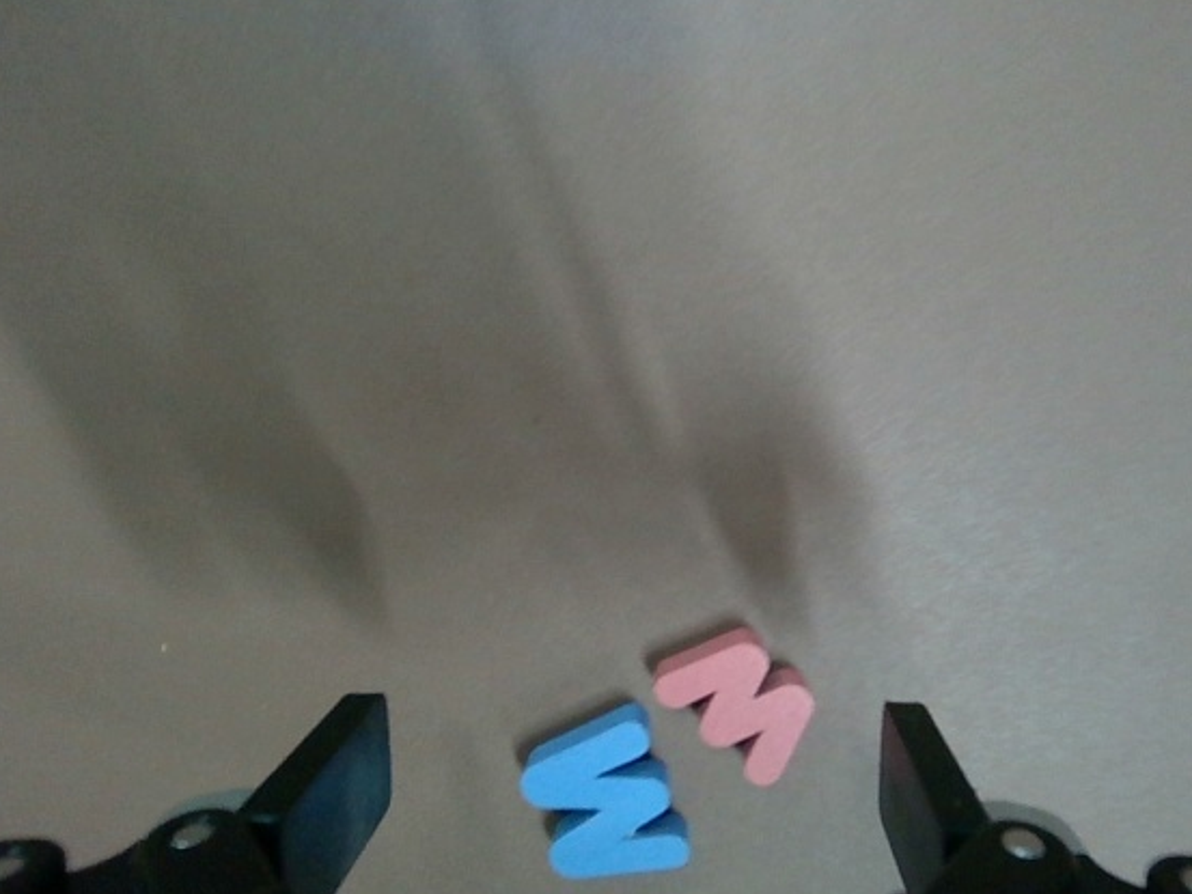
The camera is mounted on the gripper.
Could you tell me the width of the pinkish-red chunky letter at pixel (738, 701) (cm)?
~3.3 cm
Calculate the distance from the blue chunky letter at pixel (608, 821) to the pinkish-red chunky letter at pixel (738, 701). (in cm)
~4.0 cm
